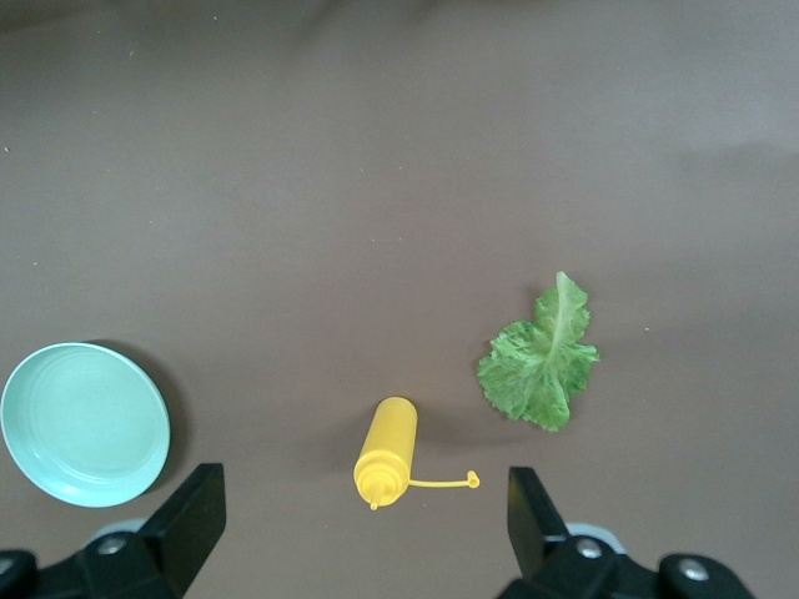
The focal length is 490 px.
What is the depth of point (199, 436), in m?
0.56
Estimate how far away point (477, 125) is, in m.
0.49
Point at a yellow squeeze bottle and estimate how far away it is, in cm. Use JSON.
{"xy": [383, 464], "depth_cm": 39.9}
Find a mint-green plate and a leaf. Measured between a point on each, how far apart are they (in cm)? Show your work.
Mint-green plate: pixel (84, 418), depth ≈ 56.2 cm
Leaf: pixel (537, 367), depth ≈ 50.7 cm
Gap in the image plane ≈ 52.0 cm
Depth gap = 56.2 − 50.7 = 5.5 cm
Total distance = √(gap in the image plane² + depth gap²) = √(52.0² + 5.5²) = 52.3 cm
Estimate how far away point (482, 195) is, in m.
0.50
